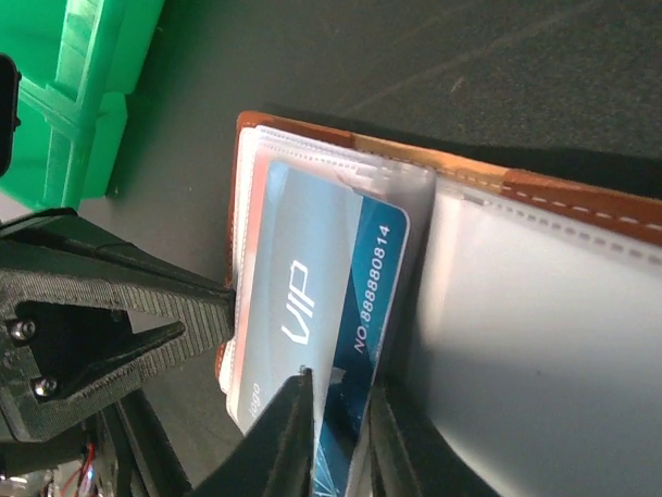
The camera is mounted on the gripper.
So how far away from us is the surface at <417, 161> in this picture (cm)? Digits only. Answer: 8.9
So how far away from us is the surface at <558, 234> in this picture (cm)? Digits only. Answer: 6.5
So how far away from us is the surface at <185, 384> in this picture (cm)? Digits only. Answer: 20.7
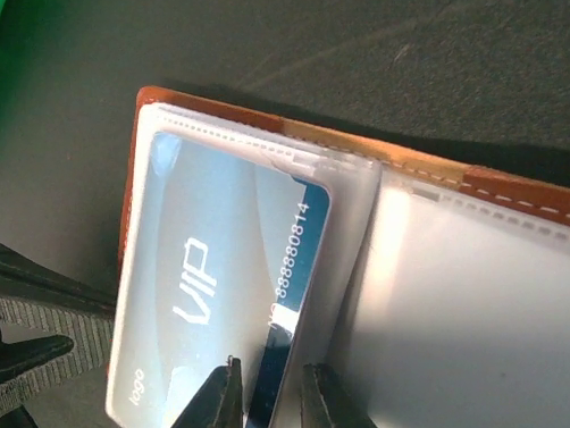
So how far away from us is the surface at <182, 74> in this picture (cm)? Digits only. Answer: 13.0
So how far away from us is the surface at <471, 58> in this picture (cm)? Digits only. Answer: 7.8
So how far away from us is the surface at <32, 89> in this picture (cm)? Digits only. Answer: 20.7
